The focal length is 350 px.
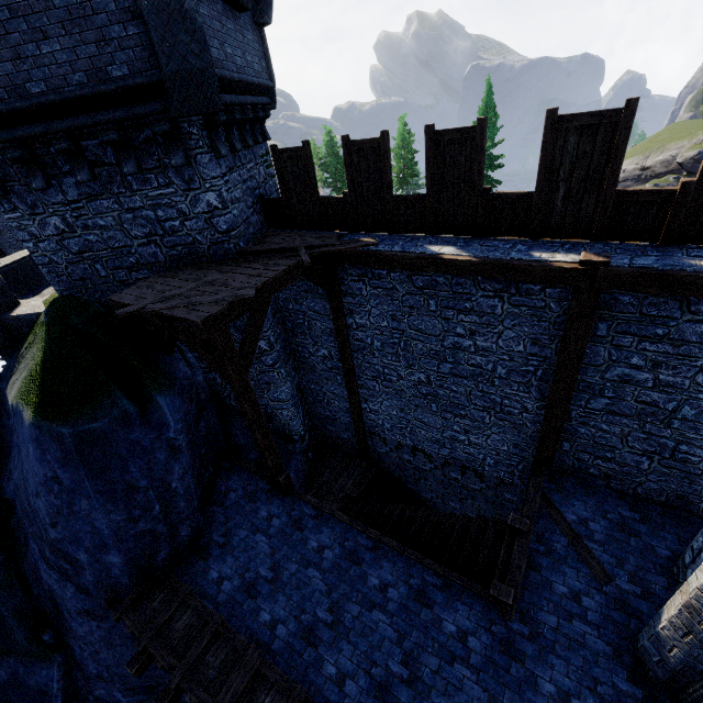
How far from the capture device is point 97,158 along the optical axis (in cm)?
693

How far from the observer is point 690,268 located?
491cm

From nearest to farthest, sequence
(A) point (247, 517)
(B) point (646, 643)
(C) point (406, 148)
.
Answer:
(B) point (646, 643)
(A) point (247, 517)
(C) point (406, 148)

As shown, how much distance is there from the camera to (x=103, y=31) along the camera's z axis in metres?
5.46

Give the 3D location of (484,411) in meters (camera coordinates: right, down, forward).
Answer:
(3.16, 1.42, 8.32)

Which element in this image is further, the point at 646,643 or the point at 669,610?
the point at 646,643

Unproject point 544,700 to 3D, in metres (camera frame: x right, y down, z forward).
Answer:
(2.85, 5.15, 5.19)

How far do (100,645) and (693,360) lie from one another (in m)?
13.1

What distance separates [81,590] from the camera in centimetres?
765

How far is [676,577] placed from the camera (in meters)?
6.13

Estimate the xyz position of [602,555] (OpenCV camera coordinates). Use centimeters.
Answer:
(472, 383, 661)

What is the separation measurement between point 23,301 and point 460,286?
11.4 metres

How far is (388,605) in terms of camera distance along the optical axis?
21.1ft

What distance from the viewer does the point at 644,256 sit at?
541cm

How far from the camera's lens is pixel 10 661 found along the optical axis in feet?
28.4

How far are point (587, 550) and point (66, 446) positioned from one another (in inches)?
395

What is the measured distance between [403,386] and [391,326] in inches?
71.4

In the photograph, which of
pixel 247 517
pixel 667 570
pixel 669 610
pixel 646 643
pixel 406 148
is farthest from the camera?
pixel 406 148

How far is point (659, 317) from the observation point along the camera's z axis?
543 centimetres

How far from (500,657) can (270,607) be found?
406cm

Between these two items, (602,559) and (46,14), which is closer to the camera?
(46,14)

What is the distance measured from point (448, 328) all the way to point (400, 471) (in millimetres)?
6120

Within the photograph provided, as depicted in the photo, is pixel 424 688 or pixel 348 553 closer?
pixel 424 688
